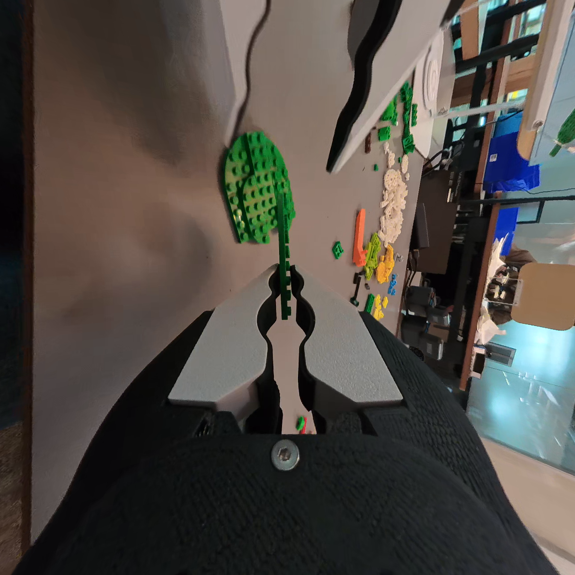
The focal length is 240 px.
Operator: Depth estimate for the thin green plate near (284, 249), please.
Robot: About 12.2 centimetres.
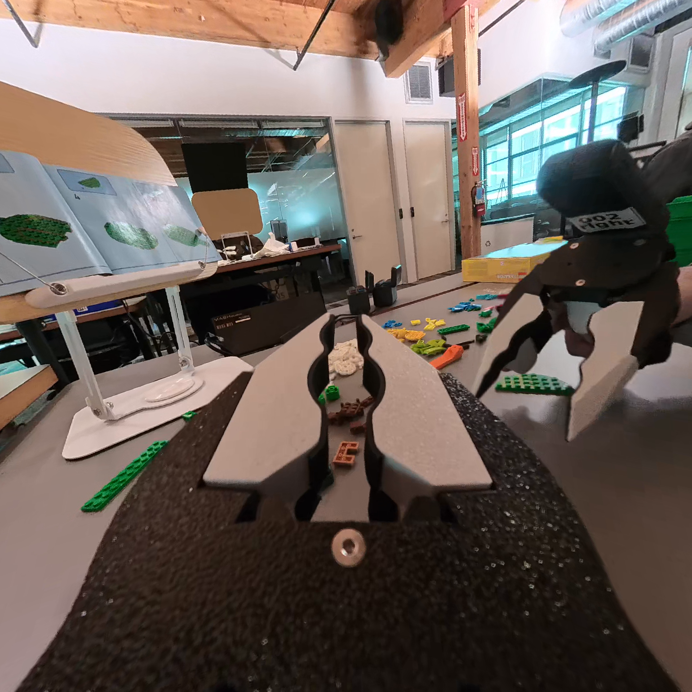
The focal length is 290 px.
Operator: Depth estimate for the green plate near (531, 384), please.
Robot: About 28.5 centimetres.
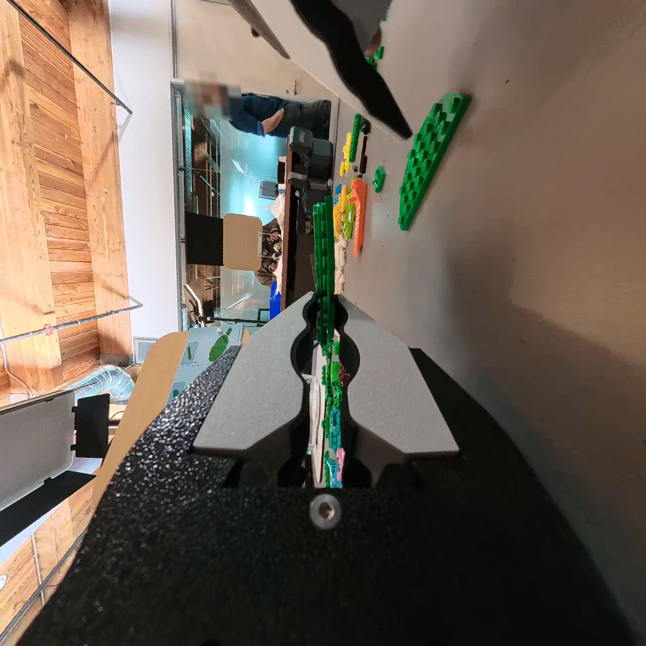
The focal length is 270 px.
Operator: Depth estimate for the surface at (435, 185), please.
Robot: About 12.8 centimetres.
